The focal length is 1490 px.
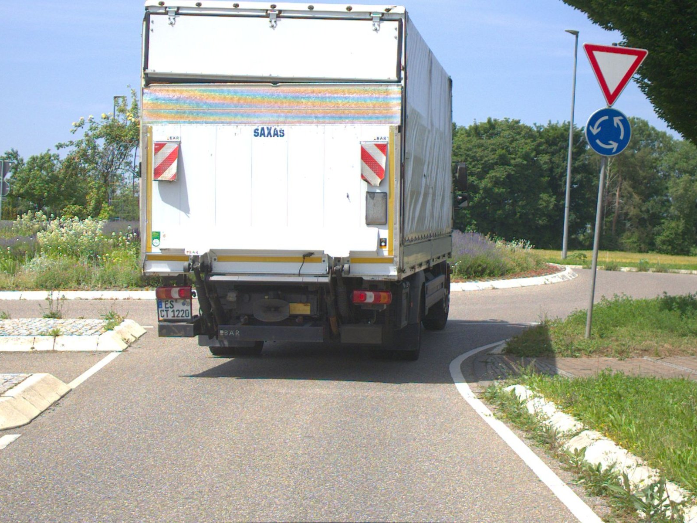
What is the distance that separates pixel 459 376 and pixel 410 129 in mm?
3017

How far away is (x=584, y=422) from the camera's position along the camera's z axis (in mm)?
10762

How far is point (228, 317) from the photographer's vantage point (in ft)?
47.3

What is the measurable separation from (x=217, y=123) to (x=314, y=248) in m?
1.49

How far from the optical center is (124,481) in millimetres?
8836

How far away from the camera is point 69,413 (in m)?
11.9

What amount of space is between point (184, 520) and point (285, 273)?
21.2ft

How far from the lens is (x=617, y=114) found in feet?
60.7

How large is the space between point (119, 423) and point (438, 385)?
4028mm

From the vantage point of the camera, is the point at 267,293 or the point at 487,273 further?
the point at 487,273

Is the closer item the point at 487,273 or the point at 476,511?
the point at 476,511

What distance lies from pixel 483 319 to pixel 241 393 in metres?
10.7

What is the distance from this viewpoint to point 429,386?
1427 centimetres

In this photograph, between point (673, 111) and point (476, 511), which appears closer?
point (476, 511)

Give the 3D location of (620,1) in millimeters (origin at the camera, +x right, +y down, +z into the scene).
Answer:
(3459, -3285, 19010)

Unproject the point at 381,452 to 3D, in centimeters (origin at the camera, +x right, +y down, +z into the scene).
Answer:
(22, 128, 1006)

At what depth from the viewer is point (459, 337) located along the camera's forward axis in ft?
66.8

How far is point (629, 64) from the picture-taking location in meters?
18.4

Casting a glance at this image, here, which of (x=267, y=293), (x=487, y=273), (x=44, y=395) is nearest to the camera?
(x=44, y=395)

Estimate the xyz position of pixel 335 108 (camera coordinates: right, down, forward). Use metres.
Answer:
(-0.13, -1.42, 13.91)

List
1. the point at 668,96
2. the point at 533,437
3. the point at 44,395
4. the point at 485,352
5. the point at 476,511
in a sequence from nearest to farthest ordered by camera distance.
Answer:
the point at 476,511 < the point at 533,437 < the point at 44,395 < the point at 485,352 < the point at 668,96

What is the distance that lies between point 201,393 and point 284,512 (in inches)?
230

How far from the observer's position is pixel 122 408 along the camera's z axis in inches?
481
